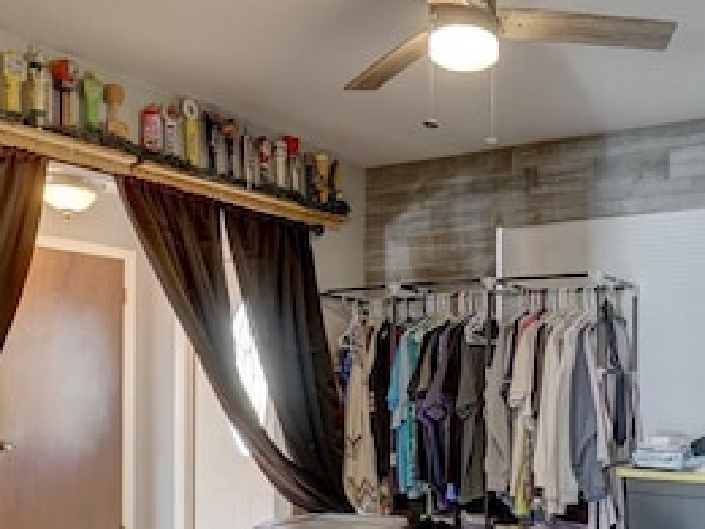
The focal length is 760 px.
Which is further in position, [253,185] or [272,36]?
[253,185]

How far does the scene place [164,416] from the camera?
5.19 meters

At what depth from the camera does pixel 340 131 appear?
4.07 m

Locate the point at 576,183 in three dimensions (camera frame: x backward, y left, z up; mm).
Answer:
(-3854, -1153, 417)

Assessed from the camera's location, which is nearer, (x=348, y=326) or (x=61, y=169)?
(x=61, y=169)

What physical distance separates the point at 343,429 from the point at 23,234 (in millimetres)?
1809

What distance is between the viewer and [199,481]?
495 centimetres

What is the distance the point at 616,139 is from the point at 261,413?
92.5 inches

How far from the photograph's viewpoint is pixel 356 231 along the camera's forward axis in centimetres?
466

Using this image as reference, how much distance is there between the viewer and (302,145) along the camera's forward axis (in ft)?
14.1

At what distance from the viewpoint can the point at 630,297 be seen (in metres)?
3.57

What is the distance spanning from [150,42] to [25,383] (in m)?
2.48

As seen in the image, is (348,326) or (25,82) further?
(348,326)

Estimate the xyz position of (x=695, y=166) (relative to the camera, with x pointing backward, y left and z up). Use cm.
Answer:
(-345, -162, 47)

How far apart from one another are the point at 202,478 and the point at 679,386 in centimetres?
302

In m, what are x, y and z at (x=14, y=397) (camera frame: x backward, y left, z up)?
(-4.77, 1.81, -0.79)

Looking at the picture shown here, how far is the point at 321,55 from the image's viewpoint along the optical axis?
314cm

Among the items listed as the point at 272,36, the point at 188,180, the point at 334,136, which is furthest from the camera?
the point at 334,136

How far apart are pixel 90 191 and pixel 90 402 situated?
1652 millimetres

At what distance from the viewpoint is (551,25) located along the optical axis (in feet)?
7.03

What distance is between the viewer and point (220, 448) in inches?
191

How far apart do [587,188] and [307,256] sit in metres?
1.50

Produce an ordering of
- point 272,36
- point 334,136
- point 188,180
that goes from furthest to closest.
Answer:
point 334,136, point 188,180, point 272,36
